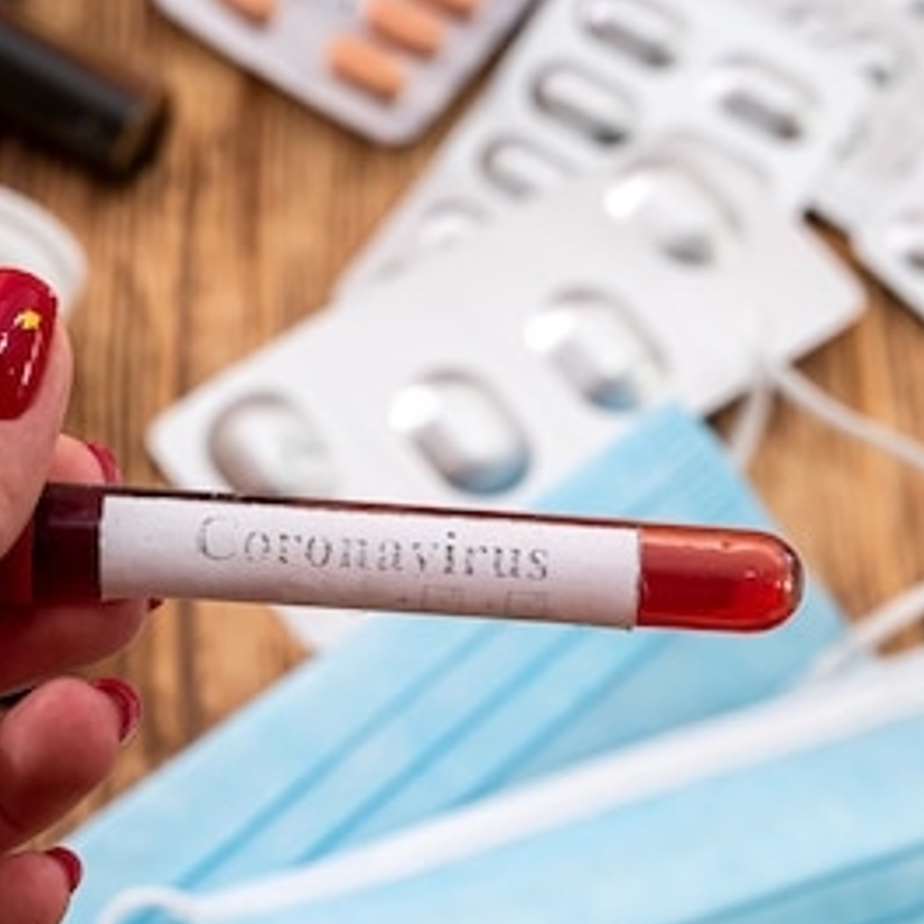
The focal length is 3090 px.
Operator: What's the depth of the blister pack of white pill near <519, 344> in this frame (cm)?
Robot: 56.4cm
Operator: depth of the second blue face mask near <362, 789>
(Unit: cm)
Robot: 52.4cm
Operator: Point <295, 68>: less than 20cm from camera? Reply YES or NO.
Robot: NO
